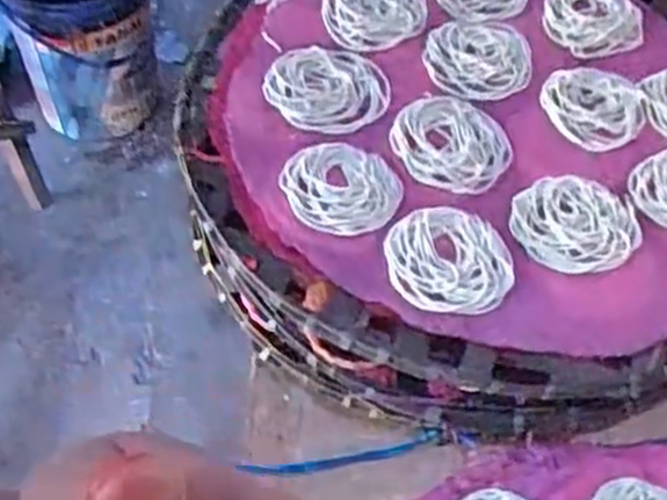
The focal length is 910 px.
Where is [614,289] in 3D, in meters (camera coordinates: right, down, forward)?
(0.158, 0.022, 0.518)

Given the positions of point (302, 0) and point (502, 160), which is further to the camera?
point (302, 0)

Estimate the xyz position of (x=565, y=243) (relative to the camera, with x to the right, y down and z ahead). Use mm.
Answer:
(135, -4, 536)

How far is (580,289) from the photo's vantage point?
51.8 centimetres

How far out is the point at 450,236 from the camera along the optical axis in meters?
0.54

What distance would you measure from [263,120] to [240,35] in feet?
0.23

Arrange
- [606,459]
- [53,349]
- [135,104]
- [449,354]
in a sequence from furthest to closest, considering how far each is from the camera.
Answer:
[135,104] > [53,349] > [606,459] > [449,354]

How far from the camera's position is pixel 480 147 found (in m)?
0.59

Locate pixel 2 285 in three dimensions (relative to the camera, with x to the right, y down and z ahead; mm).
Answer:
(-696, 76, 1910)

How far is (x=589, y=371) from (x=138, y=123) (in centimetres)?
185.9

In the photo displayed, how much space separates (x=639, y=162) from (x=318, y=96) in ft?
0.69

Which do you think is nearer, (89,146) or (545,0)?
(545,0)

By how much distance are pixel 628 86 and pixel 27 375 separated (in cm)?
151.0

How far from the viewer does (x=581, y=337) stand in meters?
0.50

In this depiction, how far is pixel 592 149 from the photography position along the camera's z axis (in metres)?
0.59

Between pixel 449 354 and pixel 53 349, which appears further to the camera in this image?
pixel 53 349

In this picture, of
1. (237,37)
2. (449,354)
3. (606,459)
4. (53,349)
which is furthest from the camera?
(53,349)

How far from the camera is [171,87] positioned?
2.08m

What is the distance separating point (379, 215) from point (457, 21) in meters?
0.19

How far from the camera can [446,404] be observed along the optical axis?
1.677ft

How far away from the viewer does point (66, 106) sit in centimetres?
224.5

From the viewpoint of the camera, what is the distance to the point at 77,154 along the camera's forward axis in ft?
7.29

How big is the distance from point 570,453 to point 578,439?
1.2 cm
